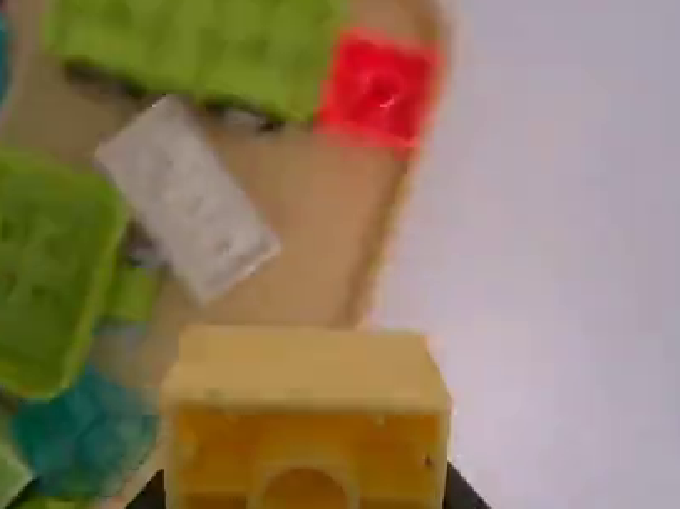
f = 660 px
Zoomed in at the top of this image and scrolling down, which of the red square brick at (381, 91) or the yellow-orange plastic block at (303, 483) comes into view first?
Answer:
the red square brick
Suppose a laser rangefinder on the camera measures both. Which reflection returns later, the red square brick at (381, 91) or the yellow-orange plastic block at (303, 483)?
Answer:
the red square brick
